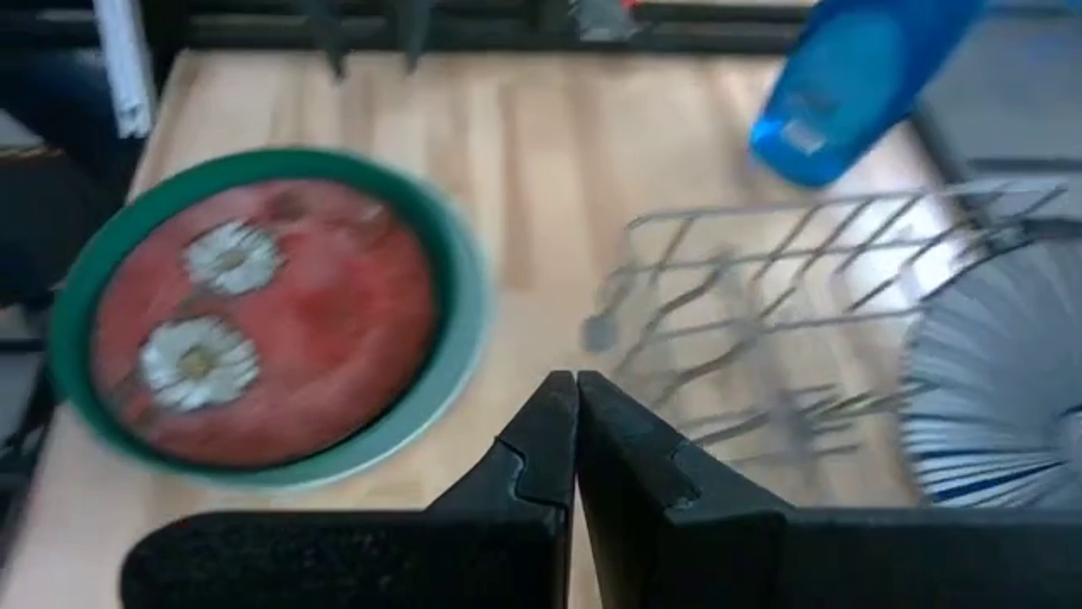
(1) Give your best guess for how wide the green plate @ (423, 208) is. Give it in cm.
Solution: 26.7 cm
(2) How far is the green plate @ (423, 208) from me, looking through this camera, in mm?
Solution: 403 mm
